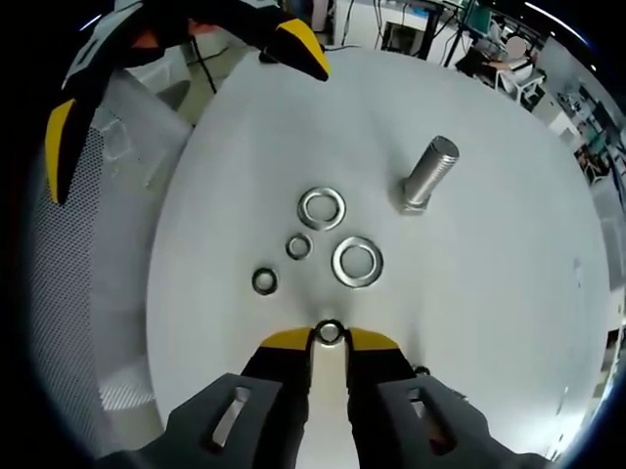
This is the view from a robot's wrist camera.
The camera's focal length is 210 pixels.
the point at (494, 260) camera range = 140 millimetres.
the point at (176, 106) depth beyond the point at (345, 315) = 573 millimetres.
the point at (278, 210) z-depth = 153 millimetres.
